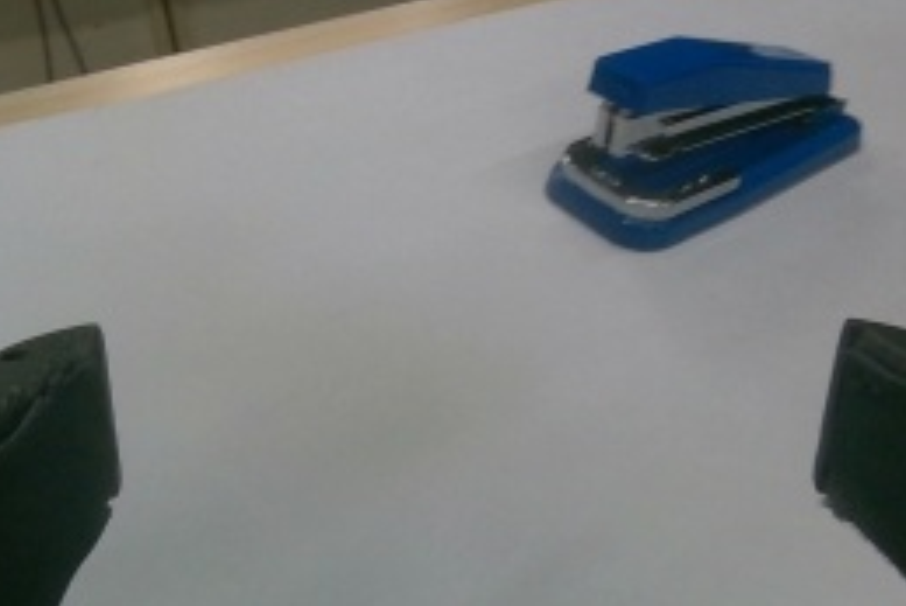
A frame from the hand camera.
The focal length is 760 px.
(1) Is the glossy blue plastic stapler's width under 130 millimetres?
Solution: Yep.
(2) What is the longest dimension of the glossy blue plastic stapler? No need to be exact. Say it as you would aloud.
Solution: One hundred fifteen millimetres.
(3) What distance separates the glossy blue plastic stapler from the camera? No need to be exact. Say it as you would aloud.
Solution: Two hundred seventy-nine millimetres.
